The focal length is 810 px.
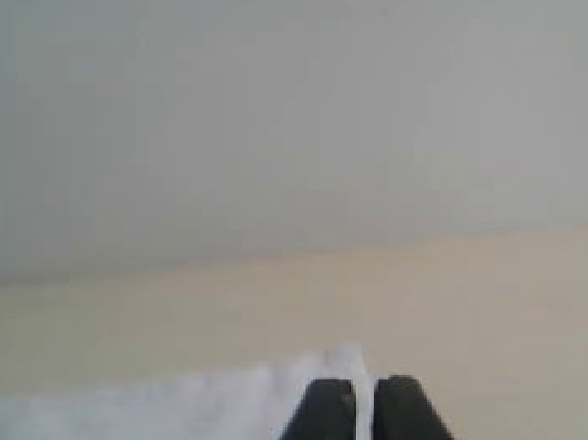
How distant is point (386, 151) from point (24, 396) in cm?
31.1

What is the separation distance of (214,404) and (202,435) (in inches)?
1.19

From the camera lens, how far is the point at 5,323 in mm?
634

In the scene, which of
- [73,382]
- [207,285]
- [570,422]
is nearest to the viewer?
[570,422]

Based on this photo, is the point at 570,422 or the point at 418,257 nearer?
the point at 570,422

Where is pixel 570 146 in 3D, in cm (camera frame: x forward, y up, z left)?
(64.3, 5.9, -22.3)

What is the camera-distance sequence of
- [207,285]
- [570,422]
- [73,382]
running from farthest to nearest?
[207,285] > [73,382] > [570,422]

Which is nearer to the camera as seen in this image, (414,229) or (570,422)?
(570,422)

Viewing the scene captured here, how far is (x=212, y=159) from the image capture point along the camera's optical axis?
632 mm

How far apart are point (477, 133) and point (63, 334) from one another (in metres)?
0.35

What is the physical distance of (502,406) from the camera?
481 mm

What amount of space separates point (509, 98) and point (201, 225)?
0.26 meters

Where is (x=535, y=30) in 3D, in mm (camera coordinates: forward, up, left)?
(593, 140, -179)

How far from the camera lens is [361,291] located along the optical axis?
0.62 meters

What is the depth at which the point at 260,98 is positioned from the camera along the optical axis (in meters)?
0.61

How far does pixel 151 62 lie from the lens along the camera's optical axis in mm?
591

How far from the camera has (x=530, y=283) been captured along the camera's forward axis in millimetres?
611

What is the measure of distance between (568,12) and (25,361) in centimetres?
45.9

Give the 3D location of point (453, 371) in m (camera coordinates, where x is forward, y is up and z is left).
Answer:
(0.517, -0.097, -0.102)

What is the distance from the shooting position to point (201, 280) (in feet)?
2.20

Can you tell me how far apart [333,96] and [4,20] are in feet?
0.76

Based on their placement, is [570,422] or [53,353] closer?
[570,422]

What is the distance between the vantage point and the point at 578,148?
64.4 centimetres
